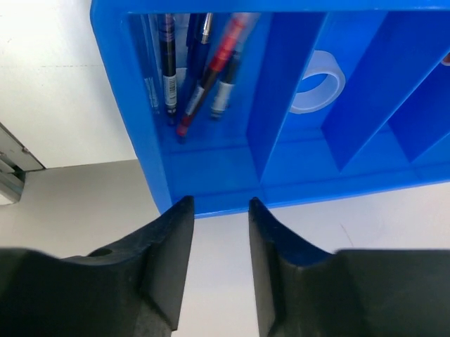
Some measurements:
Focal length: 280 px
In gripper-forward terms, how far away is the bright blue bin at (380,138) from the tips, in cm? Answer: Approximately 13.3 centimetres
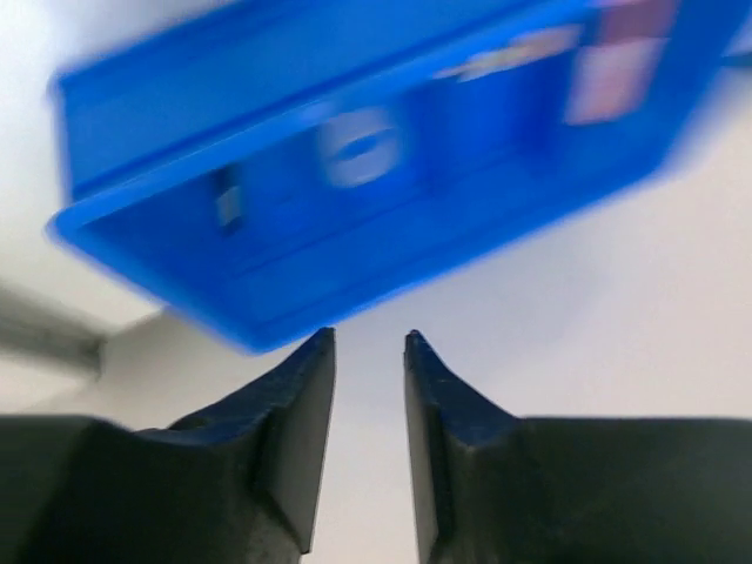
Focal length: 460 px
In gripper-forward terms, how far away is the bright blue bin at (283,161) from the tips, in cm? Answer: Approximately 16.7 centimetres
